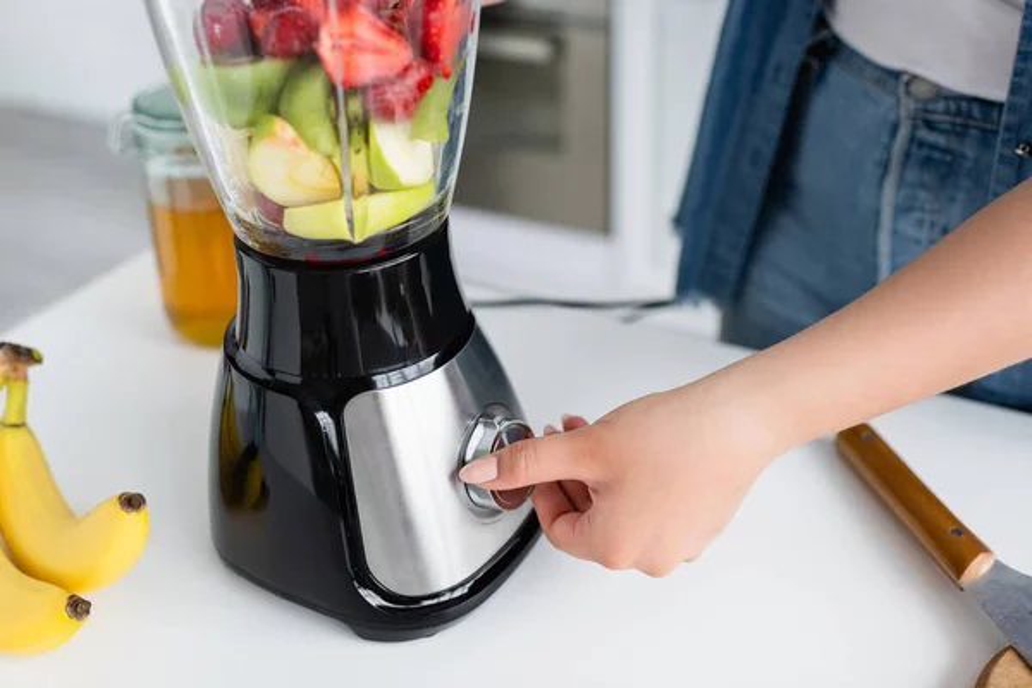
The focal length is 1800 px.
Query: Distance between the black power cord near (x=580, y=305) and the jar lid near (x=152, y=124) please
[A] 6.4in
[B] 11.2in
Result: B
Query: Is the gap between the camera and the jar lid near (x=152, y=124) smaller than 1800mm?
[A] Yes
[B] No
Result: A
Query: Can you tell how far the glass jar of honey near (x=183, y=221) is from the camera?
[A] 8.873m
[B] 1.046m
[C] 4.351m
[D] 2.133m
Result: B
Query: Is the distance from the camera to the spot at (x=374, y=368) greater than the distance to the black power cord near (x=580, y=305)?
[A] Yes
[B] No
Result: B
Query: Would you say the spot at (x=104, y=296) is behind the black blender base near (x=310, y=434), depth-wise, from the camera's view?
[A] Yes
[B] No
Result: A
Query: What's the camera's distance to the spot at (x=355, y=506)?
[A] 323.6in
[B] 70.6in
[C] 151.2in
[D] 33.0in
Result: D
